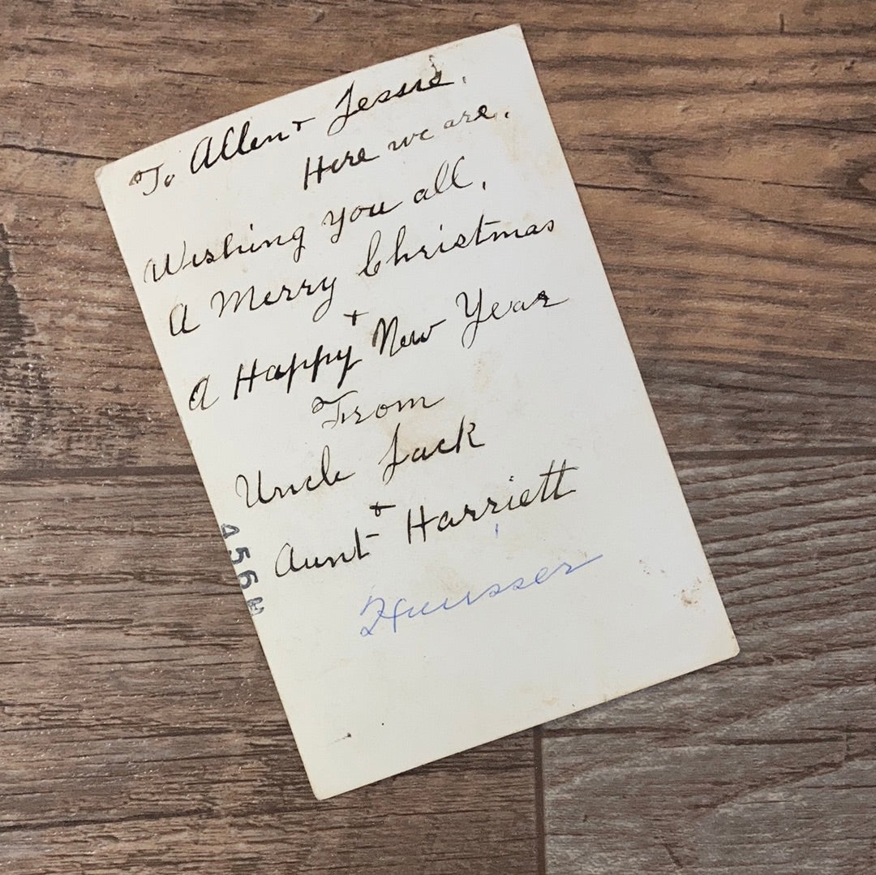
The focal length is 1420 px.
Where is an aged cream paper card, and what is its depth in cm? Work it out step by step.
Position in the image: (413, 411)
Opposite edges: (297, 95), (528, 726)
Size in the image = sqrt((528 - 297)**2 + (726 - 95)**2) = 672 px
Real size ~ 11.7 cm
Distance from the camera = focal length * real size / size in the image = 1420 * 11.7 / 672 = 24.7 cm
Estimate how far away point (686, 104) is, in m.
0.25
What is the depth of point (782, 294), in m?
0.25
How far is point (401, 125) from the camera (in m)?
0.25
